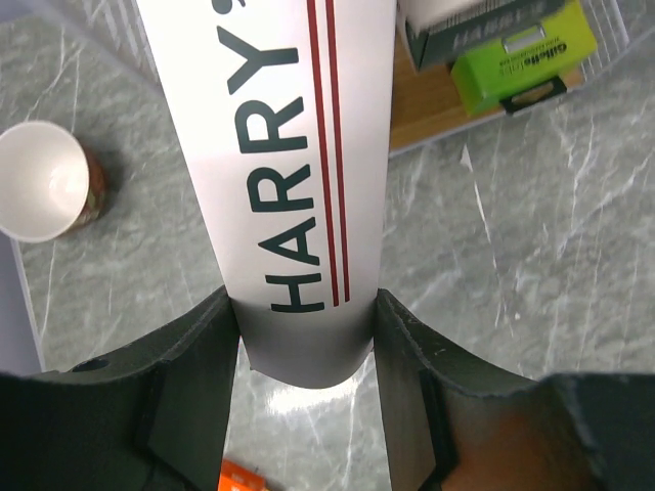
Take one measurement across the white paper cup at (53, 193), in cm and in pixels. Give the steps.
Physical size ~ 11.1 cm
Edges: (53, 124), (53, 238)
Size in the image = 238 - 124 = 114 px
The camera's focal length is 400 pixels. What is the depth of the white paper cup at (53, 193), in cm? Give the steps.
Distance = focal length * physical size / size in the image = 400 * 11.1 / 114 = 38.9 cm
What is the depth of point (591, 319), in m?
0.380
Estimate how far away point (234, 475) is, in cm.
40.7
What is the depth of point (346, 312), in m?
0.124
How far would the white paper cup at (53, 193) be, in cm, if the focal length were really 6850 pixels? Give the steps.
Distance = focal length * physical size / size in the image = 6850 * 11.1 / 114 = 667.0 cm
